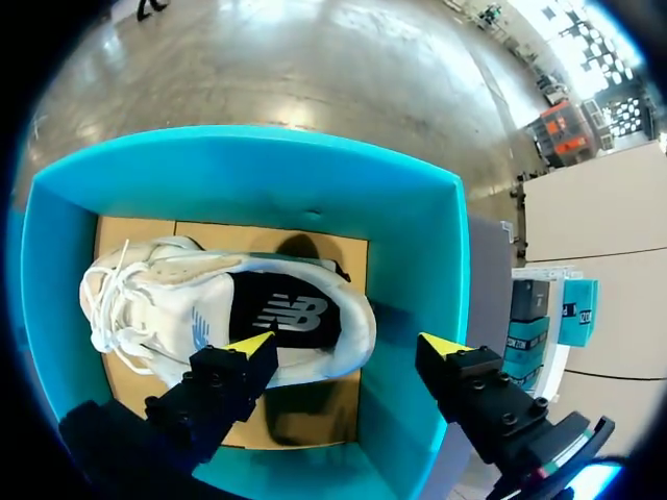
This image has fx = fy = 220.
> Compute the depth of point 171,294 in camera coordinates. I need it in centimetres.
Around 9.7 centimetres.
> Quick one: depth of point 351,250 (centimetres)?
23.3 centimetres from the camera.
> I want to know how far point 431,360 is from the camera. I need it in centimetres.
I'd estimate 8.8 centimetres.
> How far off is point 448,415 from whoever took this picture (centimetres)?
I'd estimate 6.2 centimetres.
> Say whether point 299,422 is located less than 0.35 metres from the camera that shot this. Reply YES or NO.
YES.
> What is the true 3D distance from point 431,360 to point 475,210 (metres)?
Best guess: 1.658 metres.
